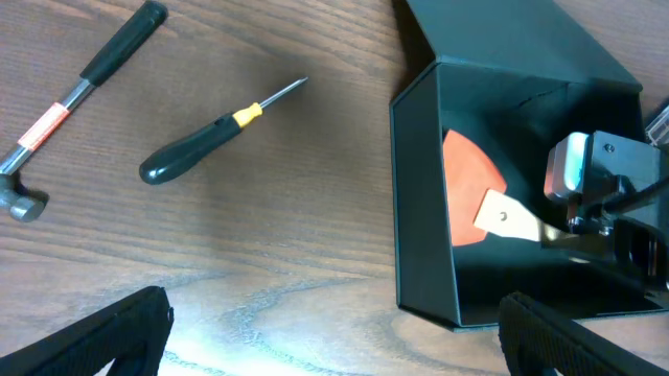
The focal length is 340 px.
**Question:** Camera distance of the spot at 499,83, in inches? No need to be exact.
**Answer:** 11 inches

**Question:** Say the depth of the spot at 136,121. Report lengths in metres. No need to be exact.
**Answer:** 0.25 metres

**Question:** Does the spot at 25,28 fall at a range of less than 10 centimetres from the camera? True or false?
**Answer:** false

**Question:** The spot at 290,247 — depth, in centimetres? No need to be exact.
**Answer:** 27 centimetres

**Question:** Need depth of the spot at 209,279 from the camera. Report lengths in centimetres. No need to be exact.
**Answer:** 25 centimetres

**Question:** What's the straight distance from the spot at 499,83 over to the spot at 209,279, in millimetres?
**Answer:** 271 millimetres

